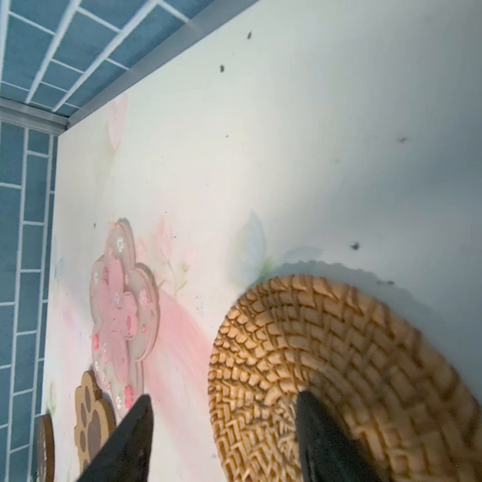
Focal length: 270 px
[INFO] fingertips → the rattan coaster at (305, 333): 3.9 cm
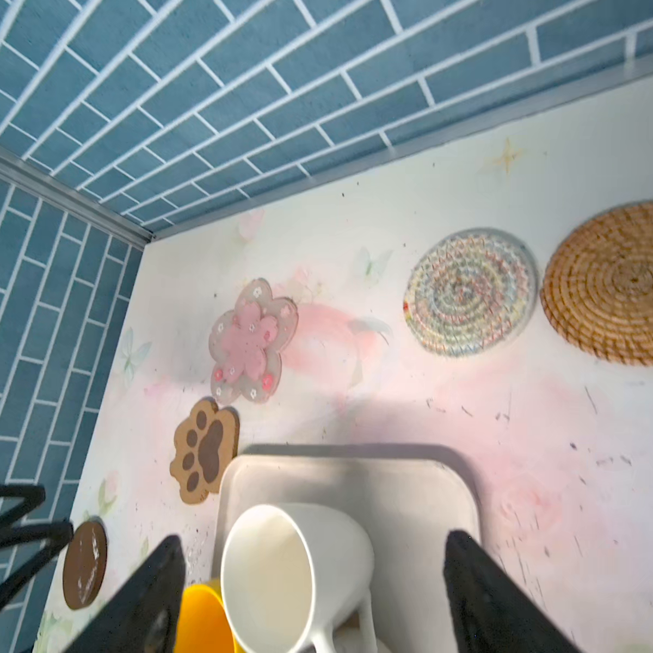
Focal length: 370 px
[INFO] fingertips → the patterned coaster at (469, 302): 26.8 cm
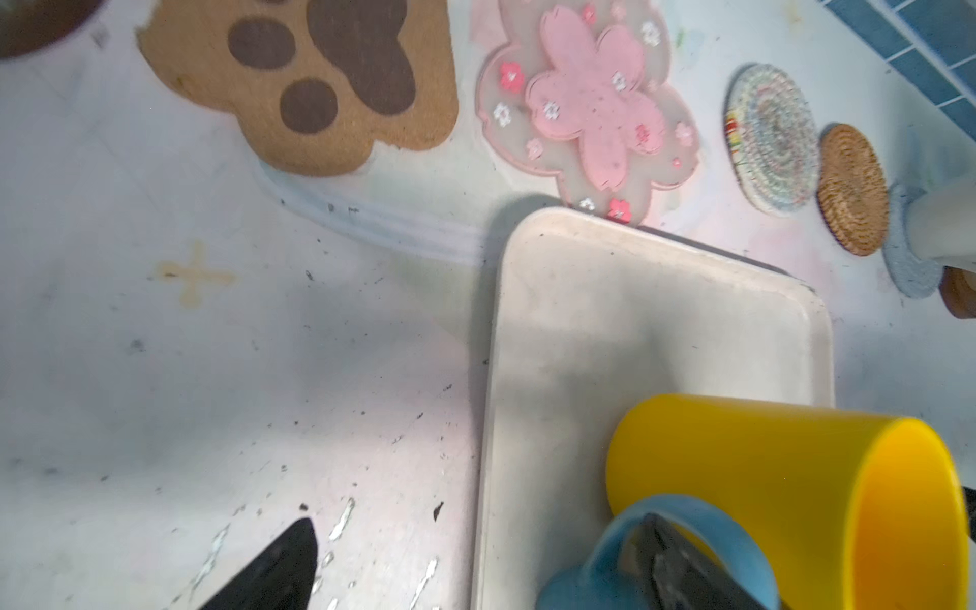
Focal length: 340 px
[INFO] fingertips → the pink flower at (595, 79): 23.3 cm
